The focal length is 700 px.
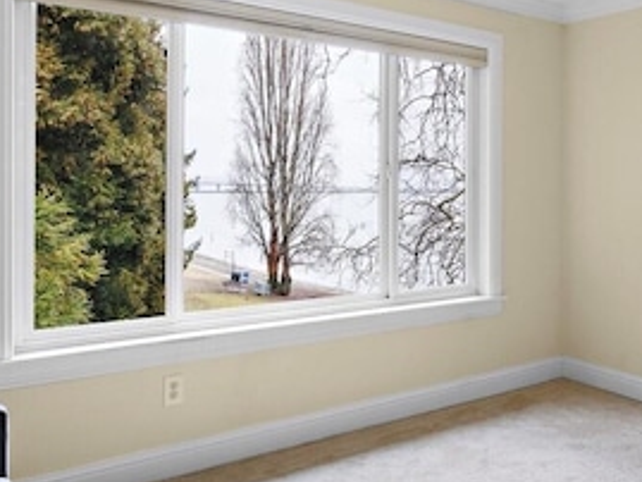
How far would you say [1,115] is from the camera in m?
2.68

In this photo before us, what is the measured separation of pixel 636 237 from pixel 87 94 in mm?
2929

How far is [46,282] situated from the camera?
117 inches

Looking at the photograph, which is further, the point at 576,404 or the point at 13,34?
the point at 576,404

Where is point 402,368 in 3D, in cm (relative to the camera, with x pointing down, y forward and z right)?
(66, 373, 45)

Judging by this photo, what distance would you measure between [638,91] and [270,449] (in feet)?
8.97

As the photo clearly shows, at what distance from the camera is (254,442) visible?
3.30 meters

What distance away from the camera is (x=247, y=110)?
11.0ft

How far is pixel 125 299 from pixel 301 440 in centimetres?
105

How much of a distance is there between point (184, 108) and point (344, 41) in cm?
87

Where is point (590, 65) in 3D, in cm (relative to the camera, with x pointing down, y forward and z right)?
(-108, 401, 166)

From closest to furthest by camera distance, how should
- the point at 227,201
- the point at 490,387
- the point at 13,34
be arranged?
the point at 13,34 < the point at 227,201 < the point at 490,387

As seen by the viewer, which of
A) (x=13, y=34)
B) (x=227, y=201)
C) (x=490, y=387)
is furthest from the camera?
(x=490, y=387)

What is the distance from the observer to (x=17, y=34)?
110 inches

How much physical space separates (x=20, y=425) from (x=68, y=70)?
1.37m

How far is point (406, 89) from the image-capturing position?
12.4 ft

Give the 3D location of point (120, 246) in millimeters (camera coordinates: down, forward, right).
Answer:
(10, 3096, -813)

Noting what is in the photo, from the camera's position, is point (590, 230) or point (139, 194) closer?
point (139, 194)

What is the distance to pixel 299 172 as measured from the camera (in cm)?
353

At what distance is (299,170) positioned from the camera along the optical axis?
353 centimetres

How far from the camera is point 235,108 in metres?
3.33

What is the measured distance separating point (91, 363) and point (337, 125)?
1603mm

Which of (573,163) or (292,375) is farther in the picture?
(573,163)
